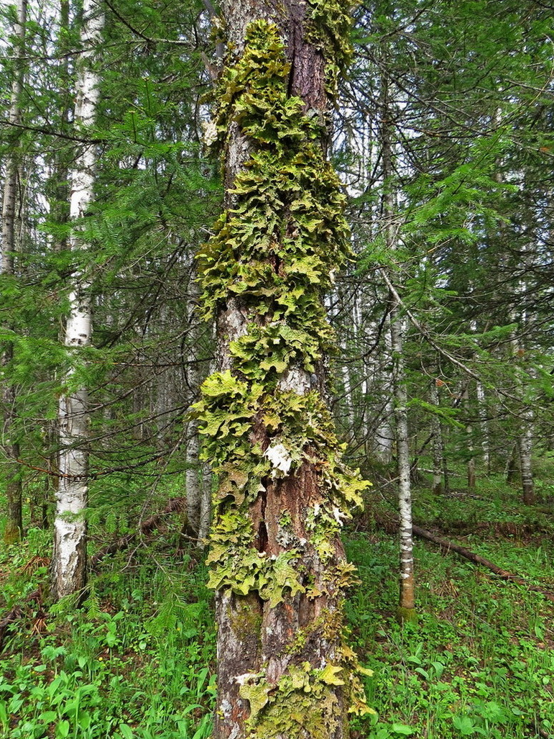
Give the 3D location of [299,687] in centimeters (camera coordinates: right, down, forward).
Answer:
(7, 96, 110)

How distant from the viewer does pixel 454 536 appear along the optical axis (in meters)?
6.16

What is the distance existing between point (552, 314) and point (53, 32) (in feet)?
27.5

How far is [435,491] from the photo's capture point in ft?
28.0

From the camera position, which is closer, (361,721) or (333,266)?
(333,266)

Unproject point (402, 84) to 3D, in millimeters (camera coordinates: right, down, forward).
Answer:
(1312, -2990, 3987)

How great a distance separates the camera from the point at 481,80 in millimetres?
3404

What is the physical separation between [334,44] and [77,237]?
1749mm

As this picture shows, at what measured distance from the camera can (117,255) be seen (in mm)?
2427

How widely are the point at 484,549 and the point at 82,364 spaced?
241 inches

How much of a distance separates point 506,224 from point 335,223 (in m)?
6.06

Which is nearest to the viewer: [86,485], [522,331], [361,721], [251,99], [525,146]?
[251,99]

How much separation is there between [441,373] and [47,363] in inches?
114

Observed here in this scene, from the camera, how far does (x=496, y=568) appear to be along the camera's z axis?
4830 millimetres

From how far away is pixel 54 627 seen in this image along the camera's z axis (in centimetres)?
301

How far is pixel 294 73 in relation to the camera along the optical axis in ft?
4.97

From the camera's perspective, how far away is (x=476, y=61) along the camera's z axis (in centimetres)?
355

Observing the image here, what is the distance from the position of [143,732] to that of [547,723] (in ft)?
8.75

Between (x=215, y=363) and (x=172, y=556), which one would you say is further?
(x=172, y=556)

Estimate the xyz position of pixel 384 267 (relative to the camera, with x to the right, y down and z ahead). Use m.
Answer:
(0.75, -0.71, 2.63)

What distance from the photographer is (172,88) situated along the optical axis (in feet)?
8.98

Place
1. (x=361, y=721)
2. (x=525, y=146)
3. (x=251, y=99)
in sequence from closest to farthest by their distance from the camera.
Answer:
1. (x=251, y=99)
2. (x=361, y=721)
3. (x=525, y=146)

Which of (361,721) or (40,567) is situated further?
(40,567)
